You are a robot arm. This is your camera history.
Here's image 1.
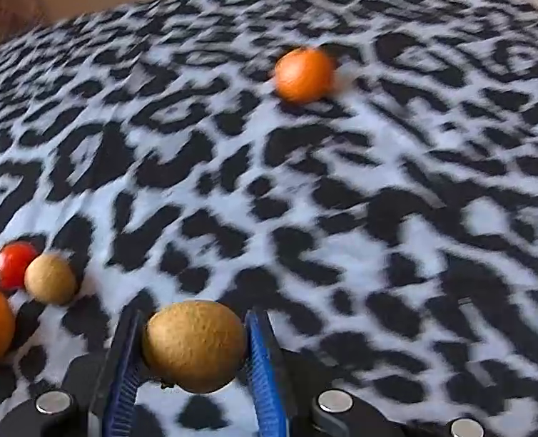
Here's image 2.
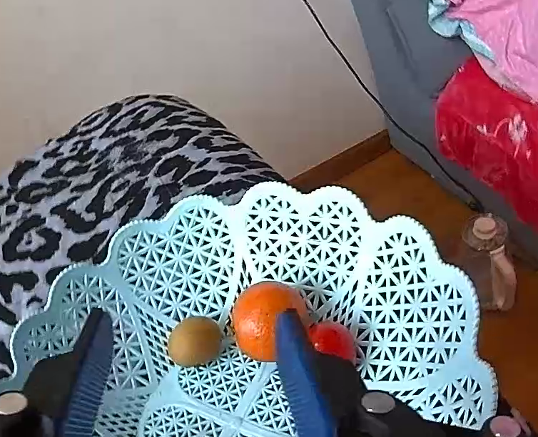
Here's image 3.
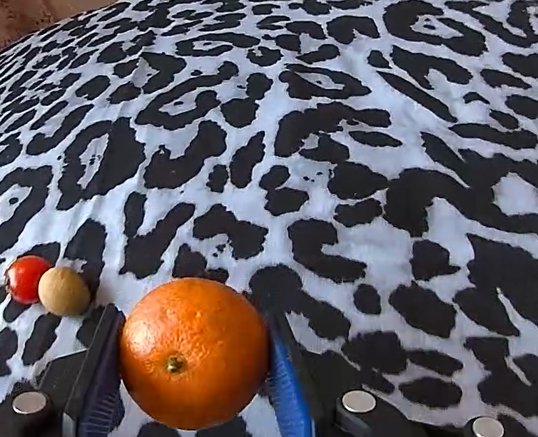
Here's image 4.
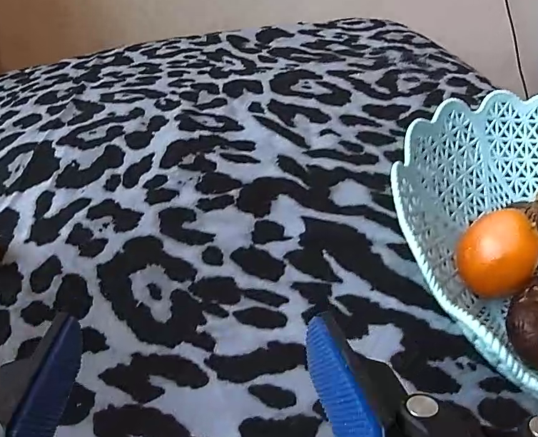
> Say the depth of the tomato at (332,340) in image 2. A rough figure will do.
184 mm.
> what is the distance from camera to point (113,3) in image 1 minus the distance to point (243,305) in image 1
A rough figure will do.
882 mm.
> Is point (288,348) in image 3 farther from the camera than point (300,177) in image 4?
No.
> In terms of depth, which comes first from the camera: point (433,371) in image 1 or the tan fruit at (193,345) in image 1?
The tan fruit at (193,345) in image 1.
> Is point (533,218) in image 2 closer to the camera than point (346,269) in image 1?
No.
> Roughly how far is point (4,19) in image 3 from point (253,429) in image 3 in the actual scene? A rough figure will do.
1289 mm.
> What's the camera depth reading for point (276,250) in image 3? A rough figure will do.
205 mm.
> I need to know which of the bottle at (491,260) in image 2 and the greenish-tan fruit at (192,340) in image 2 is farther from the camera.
The bottle.
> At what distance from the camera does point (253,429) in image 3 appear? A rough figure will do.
157 mm.
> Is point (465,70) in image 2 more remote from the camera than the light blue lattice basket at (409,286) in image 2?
Yes.
